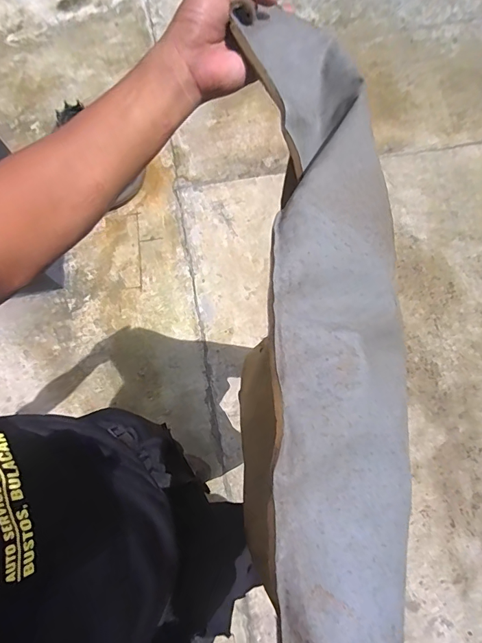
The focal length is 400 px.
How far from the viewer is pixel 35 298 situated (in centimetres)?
161.1

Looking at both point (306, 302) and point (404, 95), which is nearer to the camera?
point (306, 302)

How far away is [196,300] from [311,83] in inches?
47.14

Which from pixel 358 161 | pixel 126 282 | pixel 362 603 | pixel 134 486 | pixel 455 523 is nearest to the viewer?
pixel 362 603

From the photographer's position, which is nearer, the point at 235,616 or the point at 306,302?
the point at 306,302

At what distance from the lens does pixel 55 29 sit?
2.015 meters

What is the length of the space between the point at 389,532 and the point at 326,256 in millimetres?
218

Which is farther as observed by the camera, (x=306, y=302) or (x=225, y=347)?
(x=225, y=347)

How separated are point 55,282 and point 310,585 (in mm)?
1537

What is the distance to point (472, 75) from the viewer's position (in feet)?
6.318

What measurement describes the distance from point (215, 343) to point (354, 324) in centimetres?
124.0

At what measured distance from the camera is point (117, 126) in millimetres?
391

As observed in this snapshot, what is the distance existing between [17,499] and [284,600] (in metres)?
0.184

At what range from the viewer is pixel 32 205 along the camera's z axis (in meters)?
0.386

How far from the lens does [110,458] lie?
1.391 ft

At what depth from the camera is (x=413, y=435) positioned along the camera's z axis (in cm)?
138.5

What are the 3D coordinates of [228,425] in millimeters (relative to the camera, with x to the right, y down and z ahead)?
(-47, 401, 1462)

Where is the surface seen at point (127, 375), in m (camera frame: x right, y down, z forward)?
(-0.435, 0.216, 1.525)

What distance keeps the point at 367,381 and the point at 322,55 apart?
1.109 feet

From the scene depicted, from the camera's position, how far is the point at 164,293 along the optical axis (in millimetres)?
1609

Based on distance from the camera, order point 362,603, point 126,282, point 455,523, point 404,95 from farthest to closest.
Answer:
point 404,95
point 126,282
point 455,523
point 362,603

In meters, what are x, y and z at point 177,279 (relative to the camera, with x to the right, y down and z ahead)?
(-0.249, -0.150, 1.626)

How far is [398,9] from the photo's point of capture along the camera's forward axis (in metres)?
2.076
